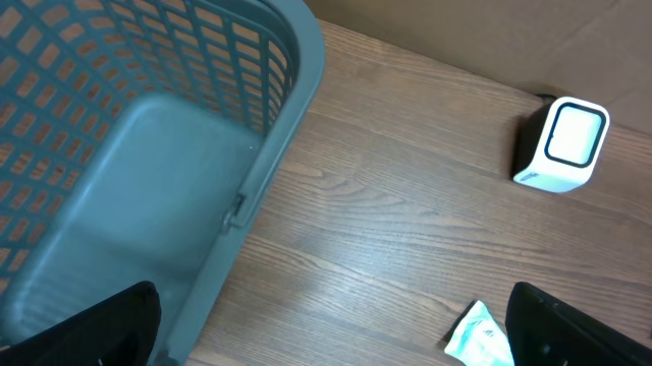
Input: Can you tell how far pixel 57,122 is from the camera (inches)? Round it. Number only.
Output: 14
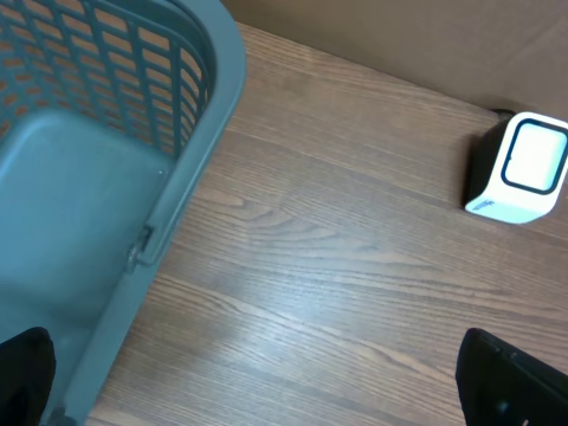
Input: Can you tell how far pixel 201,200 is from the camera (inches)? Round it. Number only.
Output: 19
